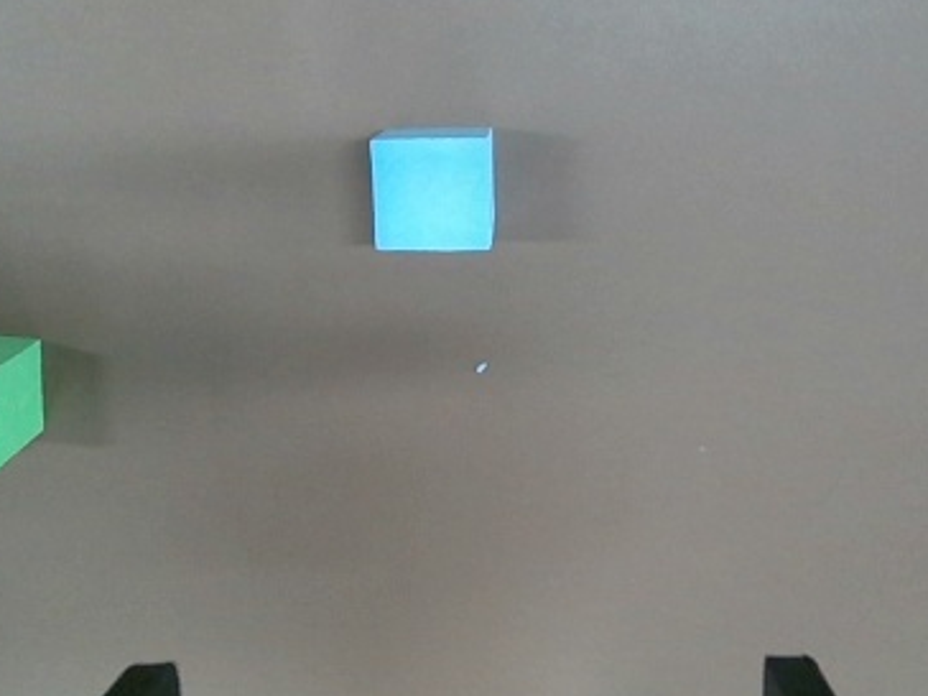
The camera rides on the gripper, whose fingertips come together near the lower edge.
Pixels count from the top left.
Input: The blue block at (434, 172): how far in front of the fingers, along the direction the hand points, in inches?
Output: 14.0 inches.
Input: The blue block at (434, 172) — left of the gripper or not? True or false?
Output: True.
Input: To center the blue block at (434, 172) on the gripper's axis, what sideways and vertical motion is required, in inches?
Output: 1.5 inches to the left, then 3.7 inches up.
